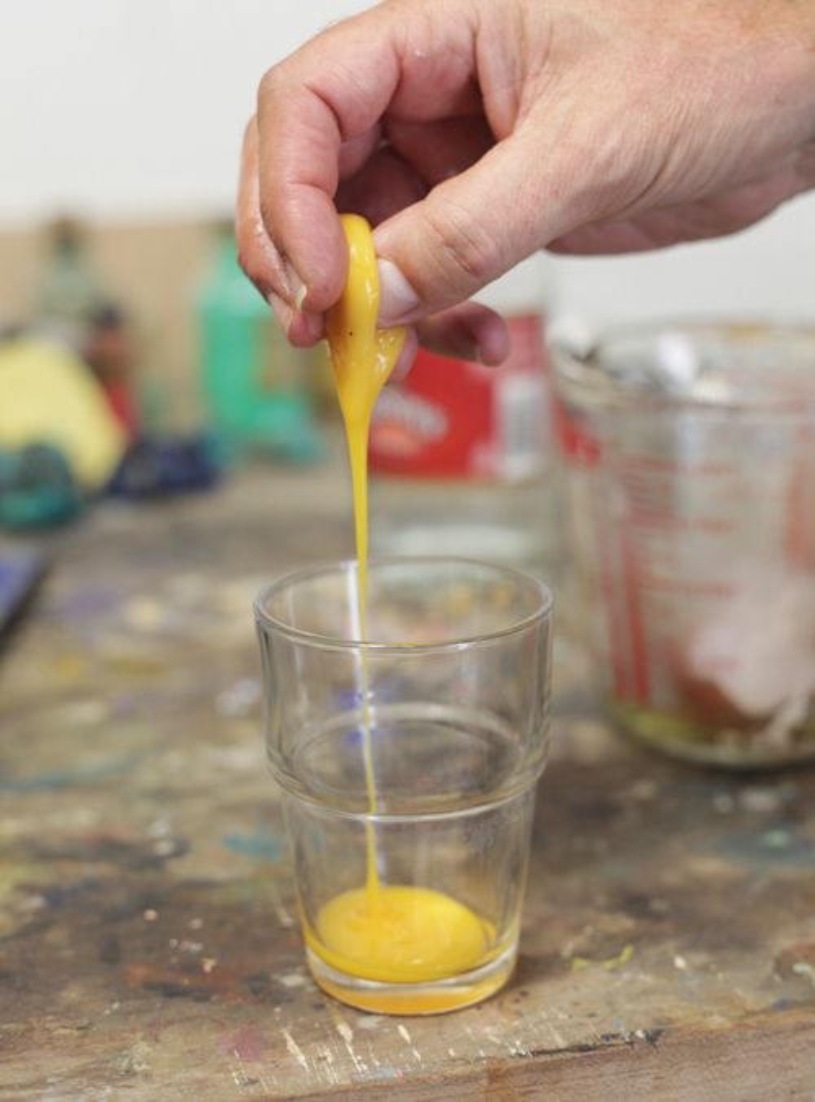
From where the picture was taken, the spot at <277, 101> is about 50.7 cm away.
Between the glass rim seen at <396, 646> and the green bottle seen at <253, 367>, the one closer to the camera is the glass rim.
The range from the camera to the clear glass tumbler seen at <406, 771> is 49.7 cm.
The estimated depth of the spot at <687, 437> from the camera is 56.2 cm.
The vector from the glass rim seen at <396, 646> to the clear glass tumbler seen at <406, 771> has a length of 5.2 cm.
